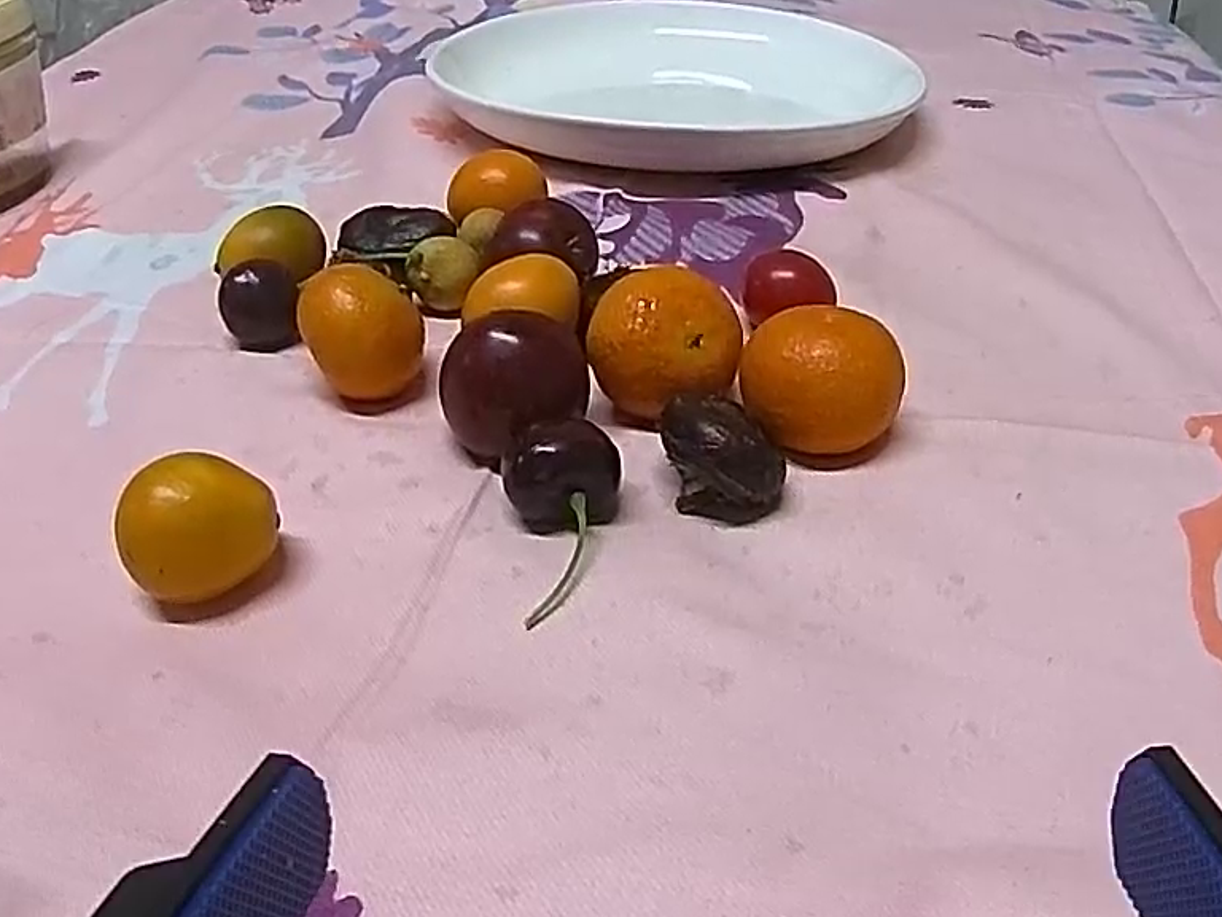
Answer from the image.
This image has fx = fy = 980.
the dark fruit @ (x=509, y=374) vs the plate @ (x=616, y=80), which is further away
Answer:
the plate
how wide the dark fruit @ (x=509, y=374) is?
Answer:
1.6 inches
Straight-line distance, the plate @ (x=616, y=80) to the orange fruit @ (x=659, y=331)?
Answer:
12.5 inches
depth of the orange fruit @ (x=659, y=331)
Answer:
10.4 inches
